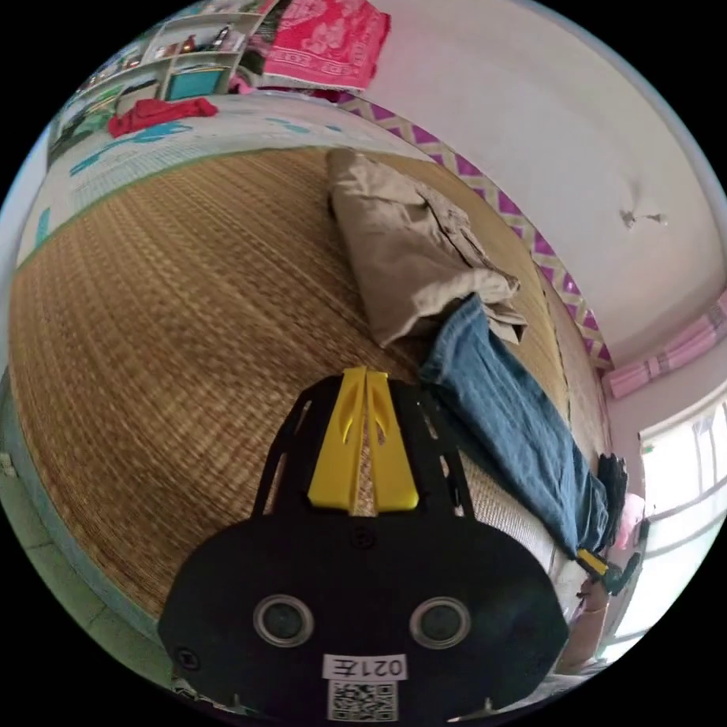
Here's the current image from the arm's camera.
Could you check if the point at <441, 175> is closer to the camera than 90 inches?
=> Yes
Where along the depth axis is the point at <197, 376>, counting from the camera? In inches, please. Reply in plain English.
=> The point at <197, 376> sits 7.2 inches from the camera.
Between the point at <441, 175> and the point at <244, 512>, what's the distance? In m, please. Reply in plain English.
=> The point at <441, 175> and the point at <244, 512> are 1.996 meters apart.
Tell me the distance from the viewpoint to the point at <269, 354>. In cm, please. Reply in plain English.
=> The point at <269, 354> sits 22.6 centimeters from the camera.
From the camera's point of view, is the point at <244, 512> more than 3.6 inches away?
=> Yes
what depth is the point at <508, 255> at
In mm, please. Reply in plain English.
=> The point at <508, 255> has a depth from the camera of 967 millimeters.
